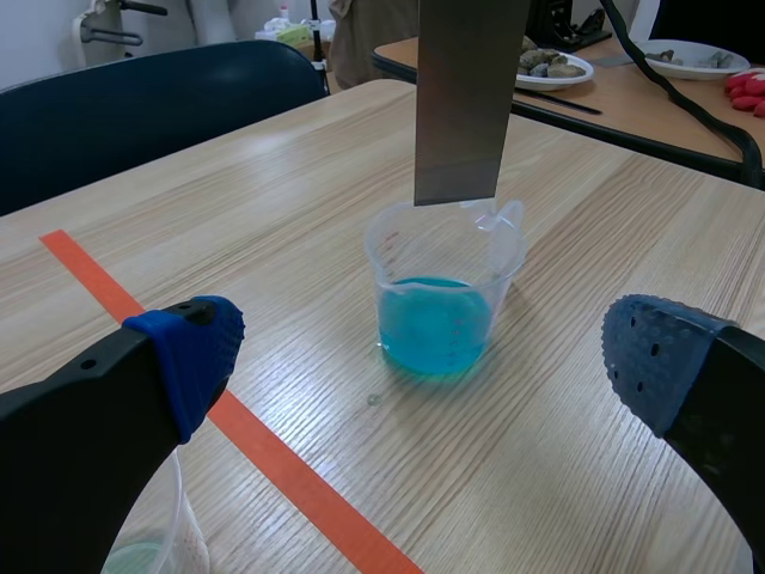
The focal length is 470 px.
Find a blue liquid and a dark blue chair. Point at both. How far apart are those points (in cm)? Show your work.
Blue liquid: at (436, 327), depth ≈ 27.6 cm
Dark blue chair: at (145, 114), depth ≈ 55.9 cm
Gap in the image plane ≈ 39.7 cm
Depth gap = 55.9 - 27.6 = 28.3 cm
Distance = √(gap in the image plane² + depth gap²) = √(39.7² + 28.3²) = 48.8 cm
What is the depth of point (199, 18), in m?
2.160
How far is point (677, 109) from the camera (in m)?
0.652
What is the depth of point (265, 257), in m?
0.402
